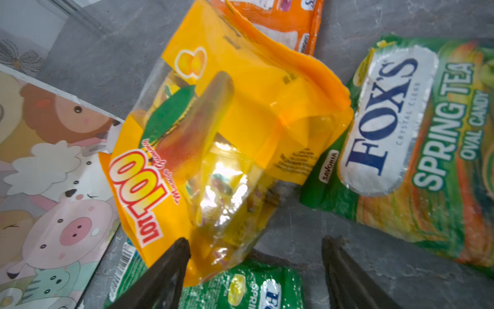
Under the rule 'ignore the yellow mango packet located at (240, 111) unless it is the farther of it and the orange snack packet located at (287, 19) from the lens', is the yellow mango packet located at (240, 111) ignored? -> yes
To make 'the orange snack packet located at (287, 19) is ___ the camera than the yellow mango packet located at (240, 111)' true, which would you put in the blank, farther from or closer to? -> farther from
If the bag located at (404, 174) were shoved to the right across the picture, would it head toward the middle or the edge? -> the edge
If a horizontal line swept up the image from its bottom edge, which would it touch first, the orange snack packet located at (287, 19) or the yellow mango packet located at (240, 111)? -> the yellow mango packet
